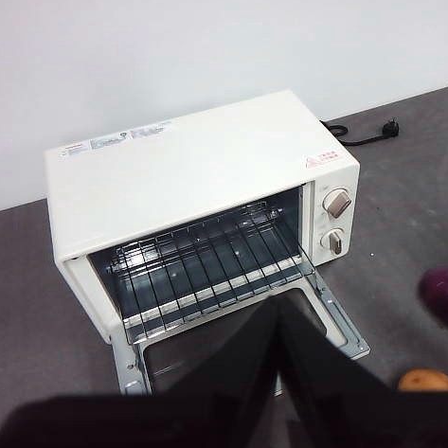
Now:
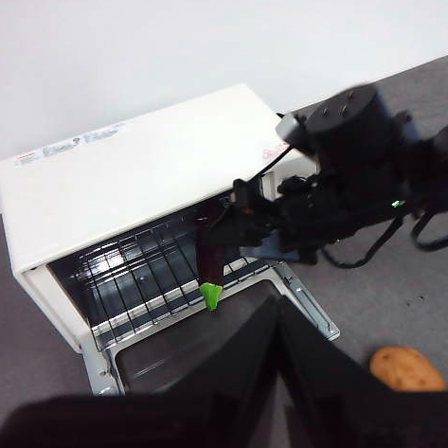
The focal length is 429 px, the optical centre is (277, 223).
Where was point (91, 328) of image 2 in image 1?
[123, 320]
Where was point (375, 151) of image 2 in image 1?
moved
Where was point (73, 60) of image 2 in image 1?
[125, 56]
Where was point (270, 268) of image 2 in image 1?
[303, 277]
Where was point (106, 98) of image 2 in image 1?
[153, 95]
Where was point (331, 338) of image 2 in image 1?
[359, 355]
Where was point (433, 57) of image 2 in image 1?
out of view
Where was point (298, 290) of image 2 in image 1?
[329, 302]
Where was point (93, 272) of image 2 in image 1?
[128, 264]
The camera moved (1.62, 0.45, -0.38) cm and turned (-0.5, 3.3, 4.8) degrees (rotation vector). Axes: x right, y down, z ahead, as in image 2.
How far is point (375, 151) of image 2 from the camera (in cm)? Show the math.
In image 1: it moved, so can't triangulate
Depth by eye ≈ 33.0 cm
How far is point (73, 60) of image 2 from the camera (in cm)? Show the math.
In image 1: (125, 56)
Lens distortion: small
With the camera's turn undone = (125, 56) rotated by (0.5, -3.3, -4.8) degrees = (82, 62)
Disparity in x = 82 - 73 = 9 px, too small to triangulate
Depth by eye ≈ 69.9 cm
